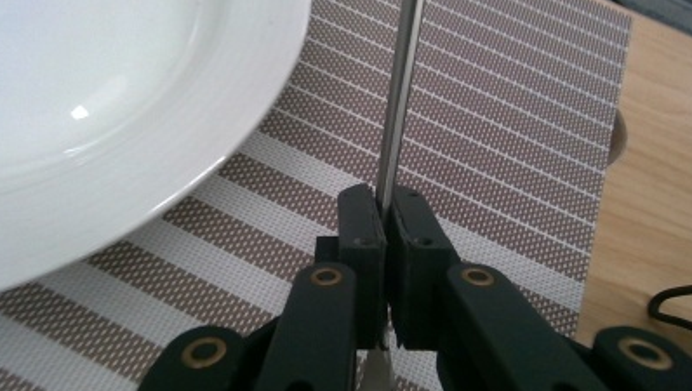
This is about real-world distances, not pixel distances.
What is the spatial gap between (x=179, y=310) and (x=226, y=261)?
0.020 meters

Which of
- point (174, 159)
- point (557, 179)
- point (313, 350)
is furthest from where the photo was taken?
point (557, 179)

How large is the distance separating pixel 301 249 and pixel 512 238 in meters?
0.078

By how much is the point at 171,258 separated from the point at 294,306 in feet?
0.255

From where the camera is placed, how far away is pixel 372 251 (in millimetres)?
76

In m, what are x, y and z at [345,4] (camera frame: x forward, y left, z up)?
(0.172, 0.000, 0.088)

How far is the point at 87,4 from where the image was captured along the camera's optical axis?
145 millimetres

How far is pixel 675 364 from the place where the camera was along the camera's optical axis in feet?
0.173

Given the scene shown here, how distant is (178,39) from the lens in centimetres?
14.1

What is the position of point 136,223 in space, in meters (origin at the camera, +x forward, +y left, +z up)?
(0.090, 0.050, -0.007)

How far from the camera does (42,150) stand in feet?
0.404

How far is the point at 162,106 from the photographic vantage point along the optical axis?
0.118 metres

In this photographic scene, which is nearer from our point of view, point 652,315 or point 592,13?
point 652,315

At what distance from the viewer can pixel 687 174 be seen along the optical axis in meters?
0.162

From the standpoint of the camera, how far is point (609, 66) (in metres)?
0.179

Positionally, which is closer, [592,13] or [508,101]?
[508,101]

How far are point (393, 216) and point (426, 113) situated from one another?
3.16 inches
